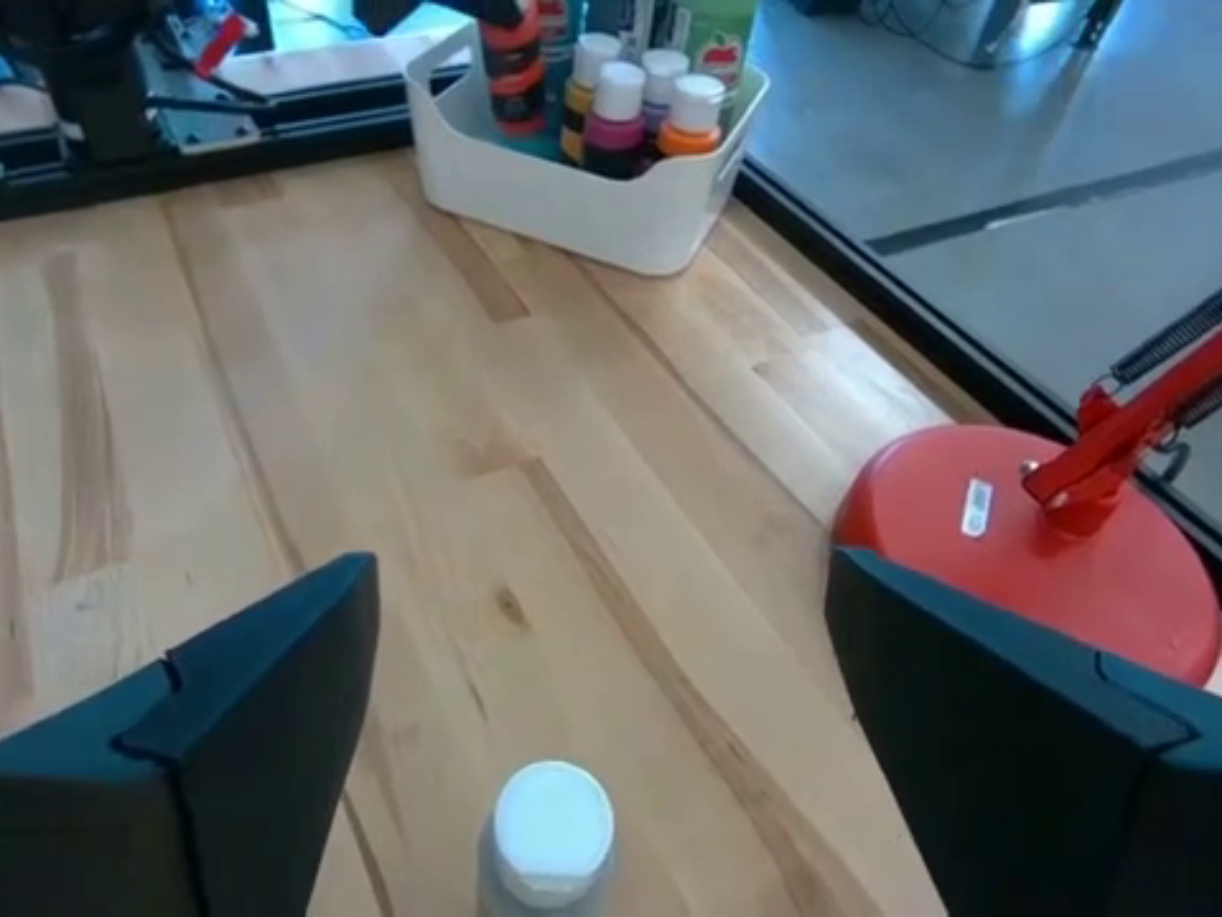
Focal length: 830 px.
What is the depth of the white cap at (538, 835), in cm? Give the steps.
Physical size ≈ 2.5 cm
Edges: (495, 835), (612, 835)
Apparent size = 612 − 495 = 117 px
Distance = focal length × physical size ÷ apparent size = 830 × 2.5 ÷ 117 = 17.7 cm
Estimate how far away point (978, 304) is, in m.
1.933
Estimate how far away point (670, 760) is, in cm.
29.3
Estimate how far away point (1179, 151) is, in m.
2.528
